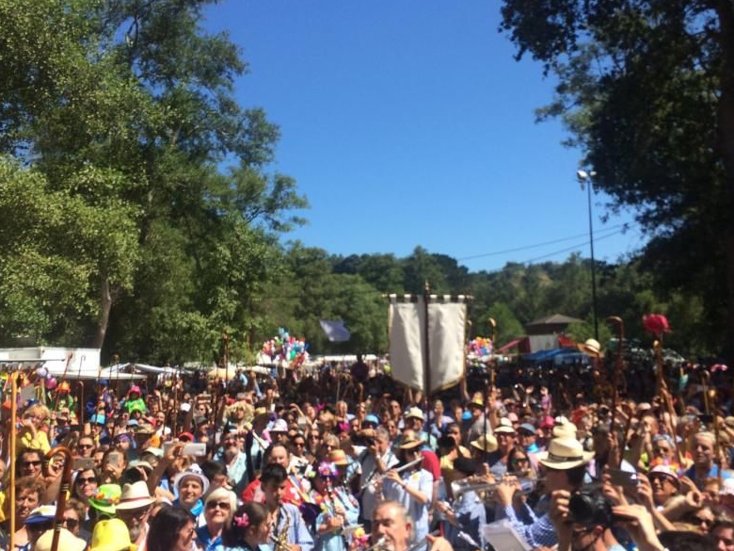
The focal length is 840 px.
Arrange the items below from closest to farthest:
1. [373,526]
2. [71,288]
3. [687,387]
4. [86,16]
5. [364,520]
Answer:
[373,526]
[364,520]
[687,387]
[71,288]
[86,16]

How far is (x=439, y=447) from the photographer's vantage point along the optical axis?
8.16 metres

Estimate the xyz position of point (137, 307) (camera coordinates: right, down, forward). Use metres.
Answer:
(-8.34, 1.16, 30.60)

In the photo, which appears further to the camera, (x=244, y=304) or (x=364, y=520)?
(x=244, y=304)

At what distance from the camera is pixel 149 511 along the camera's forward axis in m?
5.42

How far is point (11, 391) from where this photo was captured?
4.60 m

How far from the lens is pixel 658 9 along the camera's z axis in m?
22.1

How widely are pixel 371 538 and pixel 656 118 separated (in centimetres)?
2240

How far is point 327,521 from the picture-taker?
21.0 feet

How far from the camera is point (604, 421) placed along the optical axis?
915cm

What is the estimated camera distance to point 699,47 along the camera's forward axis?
24380 mm

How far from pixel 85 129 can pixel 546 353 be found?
23.2 m

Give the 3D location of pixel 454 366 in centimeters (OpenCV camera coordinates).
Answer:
(92, 95, 878)

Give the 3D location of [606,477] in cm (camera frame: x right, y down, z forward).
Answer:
(107, 90, 378)

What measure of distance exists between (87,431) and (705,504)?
8194 mm

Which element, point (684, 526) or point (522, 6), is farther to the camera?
point (522, 6)

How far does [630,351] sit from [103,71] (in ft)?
74.7

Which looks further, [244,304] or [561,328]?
[561,328]

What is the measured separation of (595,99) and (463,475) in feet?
78.7

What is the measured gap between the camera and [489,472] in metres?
7.24

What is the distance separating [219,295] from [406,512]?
27403 millimetres

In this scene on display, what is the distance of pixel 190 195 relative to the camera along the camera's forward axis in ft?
102

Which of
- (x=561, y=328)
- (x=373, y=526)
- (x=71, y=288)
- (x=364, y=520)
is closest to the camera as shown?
(x=373, y=526)
